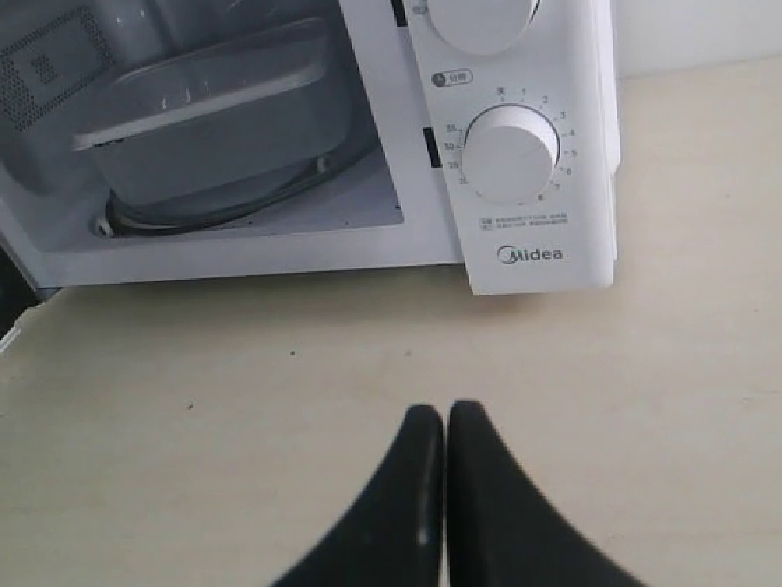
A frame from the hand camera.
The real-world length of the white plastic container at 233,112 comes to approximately 179 mm.
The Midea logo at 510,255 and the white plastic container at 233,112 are 218 mm apart.
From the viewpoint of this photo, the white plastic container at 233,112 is 460 mm away.
